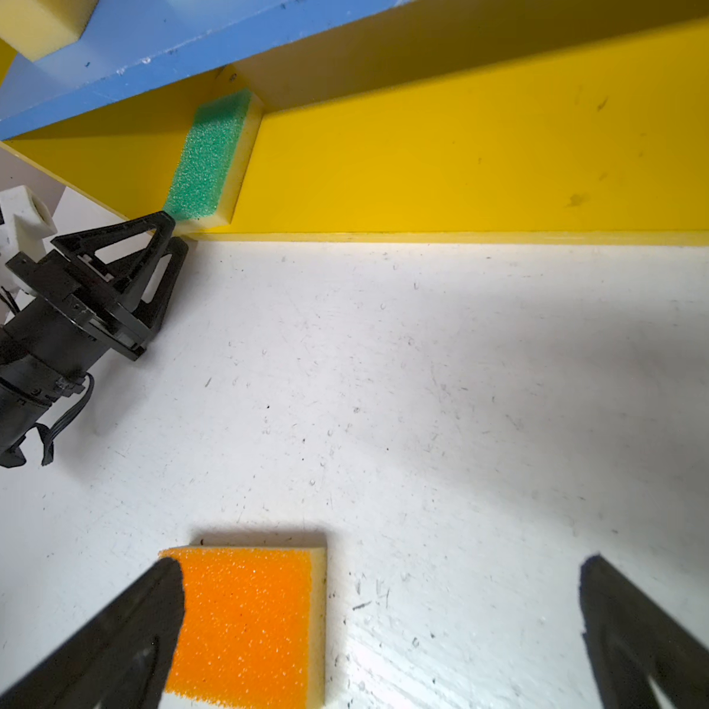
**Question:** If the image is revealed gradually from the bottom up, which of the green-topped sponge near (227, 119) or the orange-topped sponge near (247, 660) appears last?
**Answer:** the green-topped sponge

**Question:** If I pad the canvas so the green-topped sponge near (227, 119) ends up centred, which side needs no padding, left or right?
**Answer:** right

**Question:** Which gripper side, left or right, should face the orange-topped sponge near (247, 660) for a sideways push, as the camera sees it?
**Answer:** left

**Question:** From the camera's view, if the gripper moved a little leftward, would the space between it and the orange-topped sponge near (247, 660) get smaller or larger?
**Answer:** smaller

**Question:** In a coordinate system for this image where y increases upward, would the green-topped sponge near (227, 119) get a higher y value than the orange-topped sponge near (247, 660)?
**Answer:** yes

